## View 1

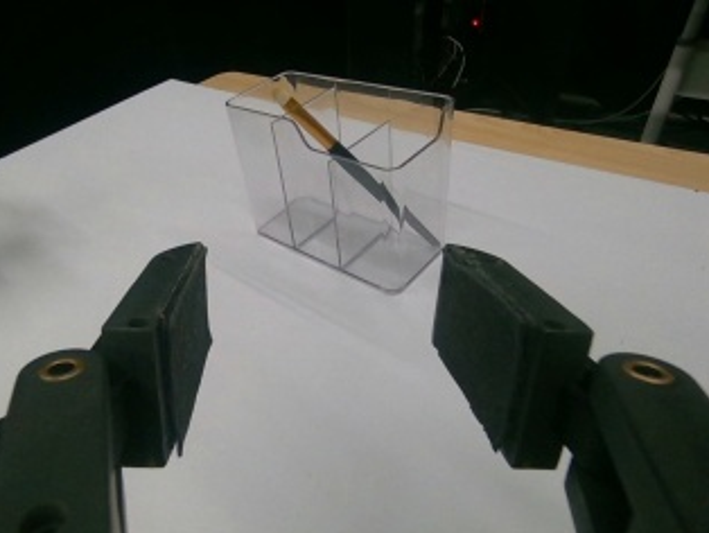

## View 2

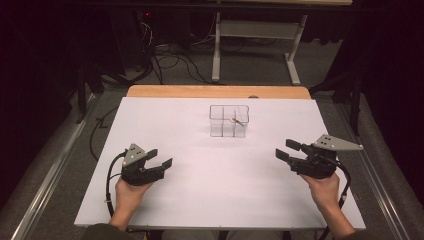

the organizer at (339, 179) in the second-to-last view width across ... 13 centimeters
